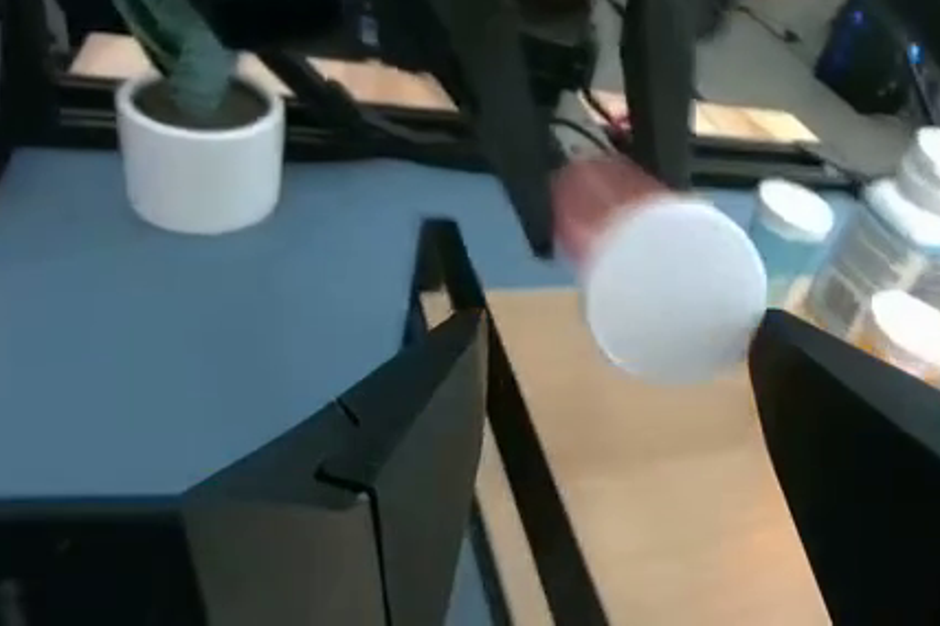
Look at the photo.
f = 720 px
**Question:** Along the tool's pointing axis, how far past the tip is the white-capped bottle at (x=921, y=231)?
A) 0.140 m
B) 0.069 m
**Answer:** A)

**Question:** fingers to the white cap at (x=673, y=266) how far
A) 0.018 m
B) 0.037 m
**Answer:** A)

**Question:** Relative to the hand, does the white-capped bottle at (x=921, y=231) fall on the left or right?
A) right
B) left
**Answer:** A)

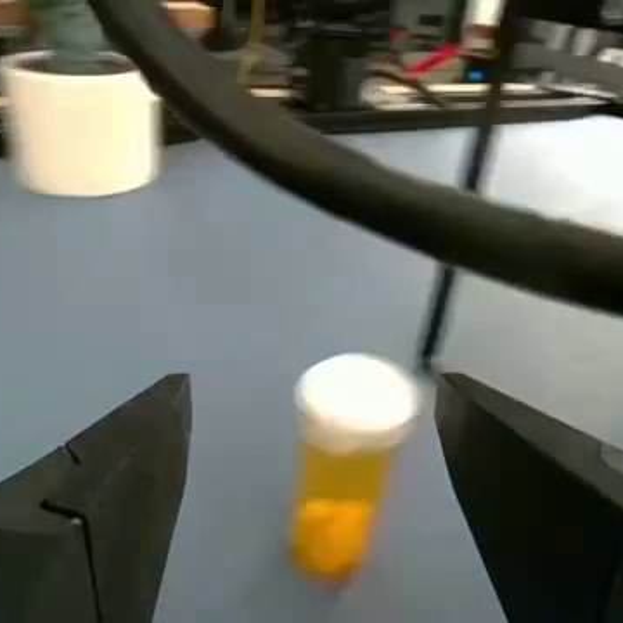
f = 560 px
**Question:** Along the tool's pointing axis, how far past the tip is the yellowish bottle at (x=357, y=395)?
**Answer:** 0.022 m.

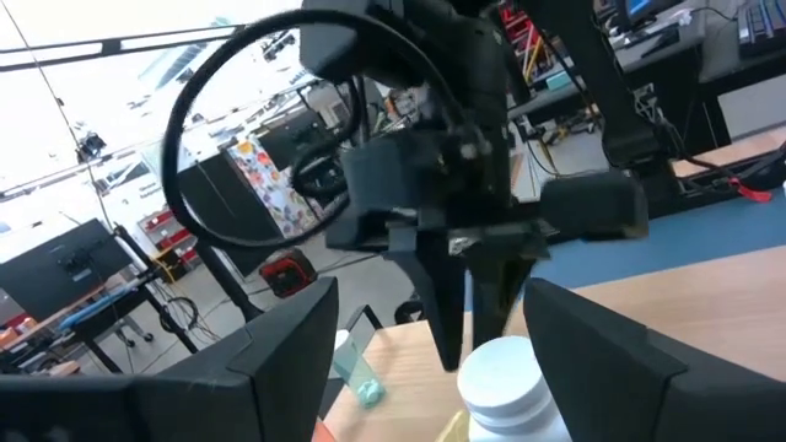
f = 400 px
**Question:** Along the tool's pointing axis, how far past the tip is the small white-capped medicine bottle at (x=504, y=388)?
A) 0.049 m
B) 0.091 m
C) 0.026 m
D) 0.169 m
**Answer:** A)

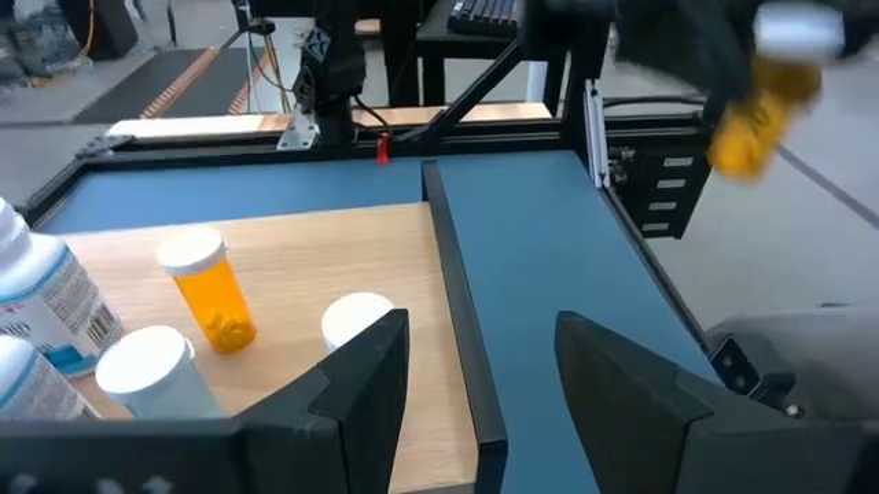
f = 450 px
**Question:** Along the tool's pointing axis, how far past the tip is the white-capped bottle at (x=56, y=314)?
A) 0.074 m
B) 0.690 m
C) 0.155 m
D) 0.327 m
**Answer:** A)

